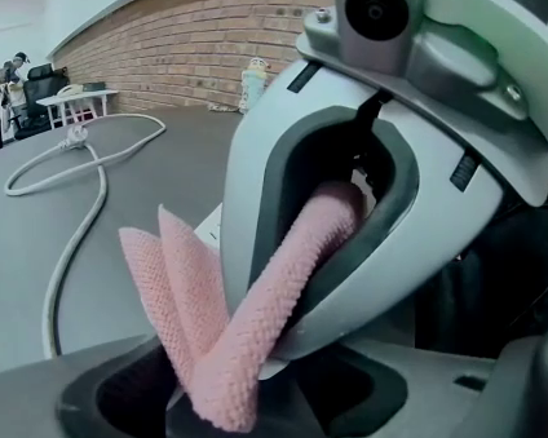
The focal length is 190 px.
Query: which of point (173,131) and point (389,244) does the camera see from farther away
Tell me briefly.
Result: Point (173,131) is the farther one.
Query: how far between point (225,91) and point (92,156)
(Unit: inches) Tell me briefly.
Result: Somewhere around 33.5 inches.
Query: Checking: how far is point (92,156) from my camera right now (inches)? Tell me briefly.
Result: About 8.9 inches.
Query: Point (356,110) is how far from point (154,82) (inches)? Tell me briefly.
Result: My estimate is 60.8 inches.
